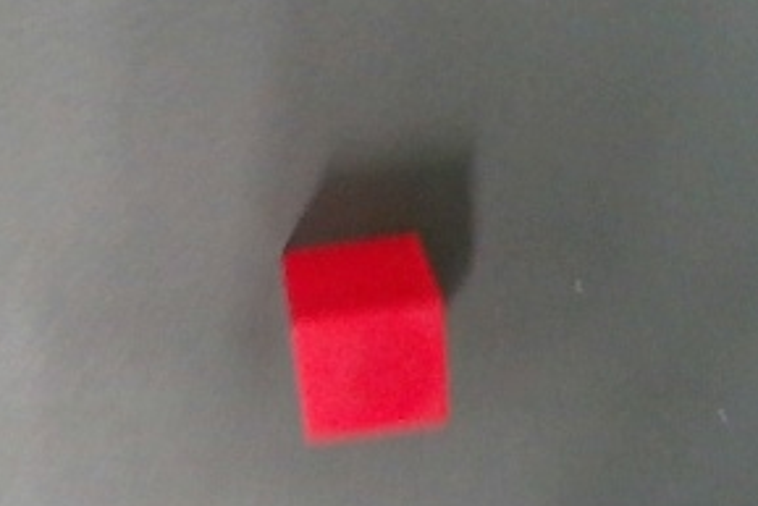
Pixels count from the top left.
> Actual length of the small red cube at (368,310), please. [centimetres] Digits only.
4.9
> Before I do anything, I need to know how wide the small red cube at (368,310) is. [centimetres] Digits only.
3.5
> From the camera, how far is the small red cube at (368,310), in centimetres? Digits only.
23.4
